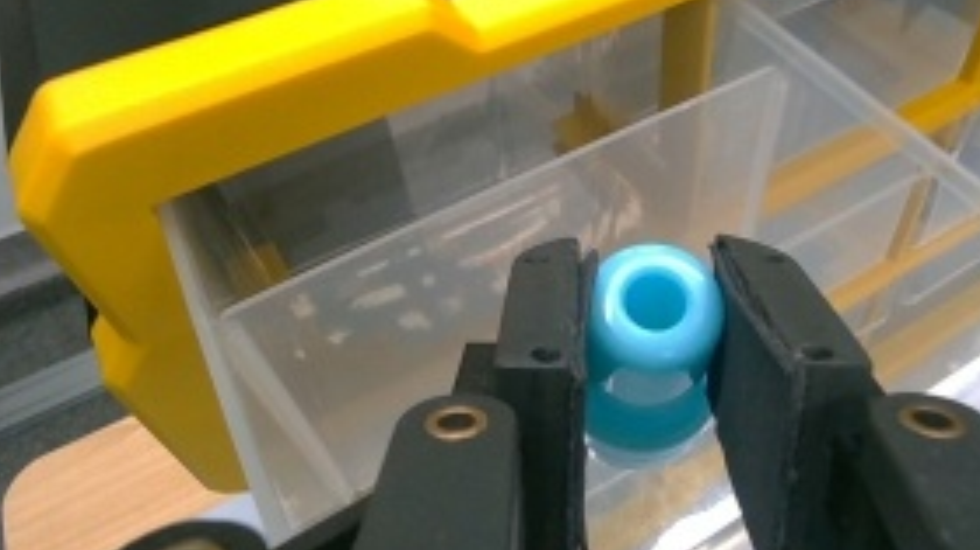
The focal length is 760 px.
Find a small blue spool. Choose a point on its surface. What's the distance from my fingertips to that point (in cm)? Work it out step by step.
Where the fingertips would meet: at (632, 310), depth ≈ 11.4 cm
Small blue spool: at (656, 296), depth ≈ 9.9 cm
Ahead = object depth − fingertip depth = 9.9 − 11.4 = -1.5 cm
Right of the fingertips ≈ 0.2 cm
Down from the fingertips ≈ -0.3 cm
Straight-line distance = √(ahead² + right² + down²) = √((-1.5)² + 0.2² + (-0.3)²) = 1.5 cm
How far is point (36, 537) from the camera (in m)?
0.418
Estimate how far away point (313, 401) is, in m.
0.138
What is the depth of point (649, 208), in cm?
15.7
